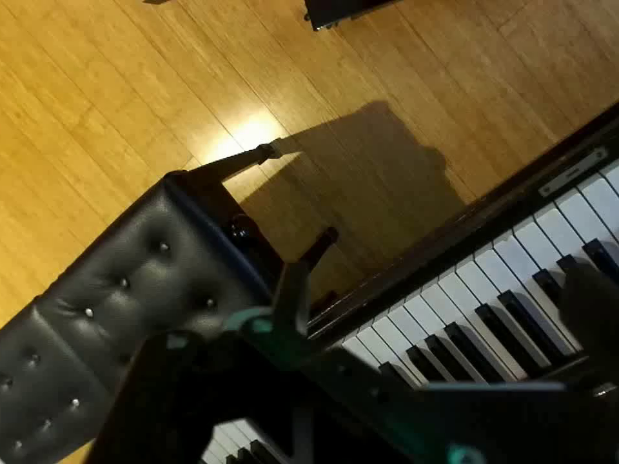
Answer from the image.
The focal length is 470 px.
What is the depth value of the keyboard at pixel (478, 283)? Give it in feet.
1.6 ft.
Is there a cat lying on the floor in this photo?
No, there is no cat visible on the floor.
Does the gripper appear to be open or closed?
The gripper is too dark and indistinct in this view to determine whether it is open or closed.
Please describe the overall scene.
The photo looks down at a tilted angle on a piano with black and white keys and a black, button-tufted bench beside it. They stand on a light wooden floor that shows a bright reflection and a dark shadow. Dark, blurry parts, likely belonging to the gripper, obscure the lower portion of the view.
